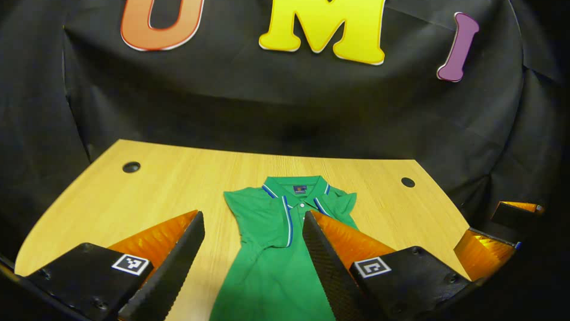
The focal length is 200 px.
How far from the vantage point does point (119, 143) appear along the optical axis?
43.6 centimetres

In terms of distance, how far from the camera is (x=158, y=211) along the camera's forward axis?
31.4 centimetres

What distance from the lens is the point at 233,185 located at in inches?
16.62

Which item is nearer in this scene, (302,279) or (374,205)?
(302,279)

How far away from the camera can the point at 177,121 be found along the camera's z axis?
0.45 m

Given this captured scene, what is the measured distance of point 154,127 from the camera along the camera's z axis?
451mm

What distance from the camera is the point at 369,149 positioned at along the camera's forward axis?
55.5 centimetres

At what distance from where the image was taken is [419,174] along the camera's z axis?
55.0 centimetres

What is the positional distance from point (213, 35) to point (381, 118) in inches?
19.09

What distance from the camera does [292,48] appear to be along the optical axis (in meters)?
0.35

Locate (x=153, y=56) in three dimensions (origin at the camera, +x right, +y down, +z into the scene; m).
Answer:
(-0.316, -0.286, 0.322)

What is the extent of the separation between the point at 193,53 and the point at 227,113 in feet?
0.62

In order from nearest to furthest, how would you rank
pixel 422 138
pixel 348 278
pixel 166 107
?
pixel 348 278
pixel 166 107
pixel 422 138

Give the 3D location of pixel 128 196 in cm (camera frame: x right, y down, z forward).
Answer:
(-33.9, 10.1, 31.5)

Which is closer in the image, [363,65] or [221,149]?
[363,65]

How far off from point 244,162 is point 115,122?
18.08 inches

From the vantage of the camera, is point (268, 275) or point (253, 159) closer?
point (268, 275)

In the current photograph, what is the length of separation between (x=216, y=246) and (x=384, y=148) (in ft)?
1.79

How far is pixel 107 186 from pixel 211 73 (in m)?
0.40

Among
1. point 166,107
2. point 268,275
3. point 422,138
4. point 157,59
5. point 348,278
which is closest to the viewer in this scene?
point 348,278

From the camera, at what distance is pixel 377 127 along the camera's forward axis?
493 mm

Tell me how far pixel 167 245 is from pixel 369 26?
20.44 inches

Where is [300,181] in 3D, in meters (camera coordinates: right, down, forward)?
(0.037, 0.059, 0.462)
